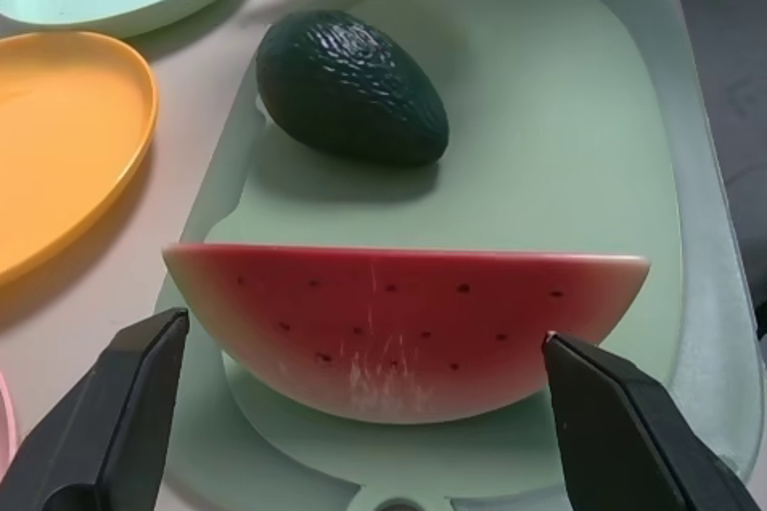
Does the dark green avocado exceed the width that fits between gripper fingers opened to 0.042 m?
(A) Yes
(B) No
A
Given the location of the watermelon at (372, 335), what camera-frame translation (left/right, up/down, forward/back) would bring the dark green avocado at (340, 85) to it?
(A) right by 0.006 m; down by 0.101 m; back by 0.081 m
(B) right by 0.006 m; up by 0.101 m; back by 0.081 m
A
